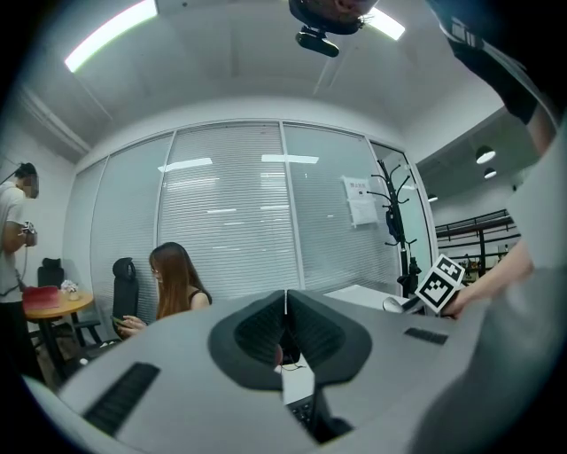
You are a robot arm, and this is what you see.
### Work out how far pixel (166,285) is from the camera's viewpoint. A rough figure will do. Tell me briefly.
Looks like 52 centimetres.

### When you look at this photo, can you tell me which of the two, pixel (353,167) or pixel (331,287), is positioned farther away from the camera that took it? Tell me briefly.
Pixel (353,167).

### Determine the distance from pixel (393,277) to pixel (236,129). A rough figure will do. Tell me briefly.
Estimated: 211 centimetres.

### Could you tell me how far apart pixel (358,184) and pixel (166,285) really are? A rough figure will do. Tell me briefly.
About 161 centimetres.

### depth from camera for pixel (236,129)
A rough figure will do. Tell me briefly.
106 centimetres from the camera.

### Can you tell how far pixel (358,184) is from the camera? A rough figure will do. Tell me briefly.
Roughly 114 centimetres from the viewpoint.

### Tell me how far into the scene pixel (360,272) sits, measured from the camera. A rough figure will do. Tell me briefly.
101 centimetres from the camera.

